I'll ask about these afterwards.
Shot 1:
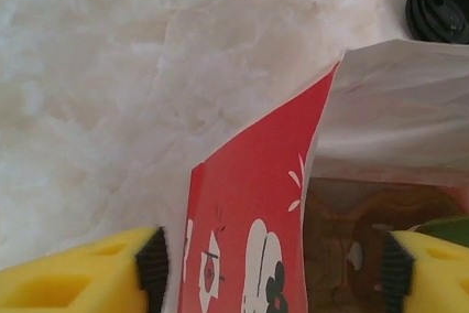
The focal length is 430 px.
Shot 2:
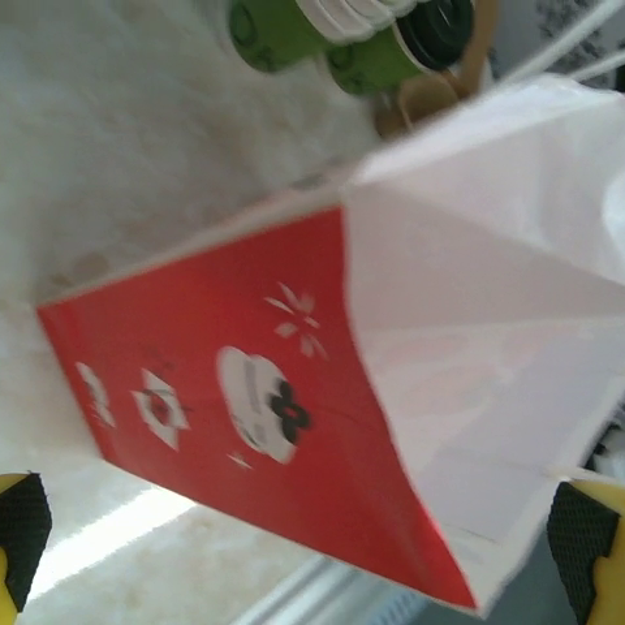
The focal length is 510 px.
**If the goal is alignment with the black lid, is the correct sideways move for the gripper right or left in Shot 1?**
Right.

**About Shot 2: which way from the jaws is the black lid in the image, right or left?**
Right.

